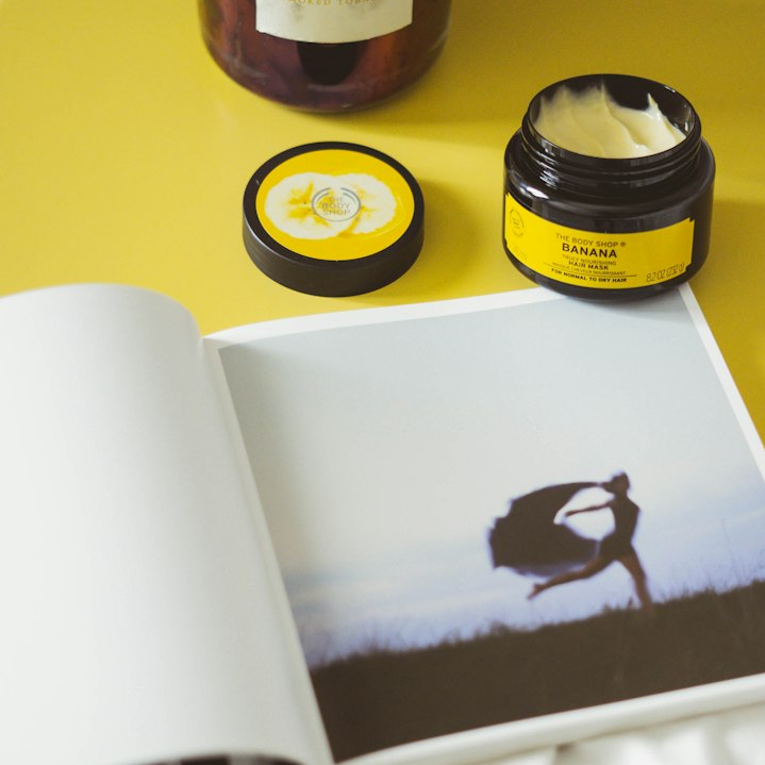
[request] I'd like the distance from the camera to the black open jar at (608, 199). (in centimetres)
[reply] 87.6 cm.
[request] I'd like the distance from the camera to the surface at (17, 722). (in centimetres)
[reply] 72.7 cm.
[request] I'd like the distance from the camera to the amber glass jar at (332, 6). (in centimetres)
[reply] 92.1 cm.
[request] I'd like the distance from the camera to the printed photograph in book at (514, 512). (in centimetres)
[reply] 84.5 cm.
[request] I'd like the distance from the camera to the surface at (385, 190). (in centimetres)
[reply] 93.3 cm.
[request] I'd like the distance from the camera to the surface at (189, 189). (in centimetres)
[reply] 95.2 cm.
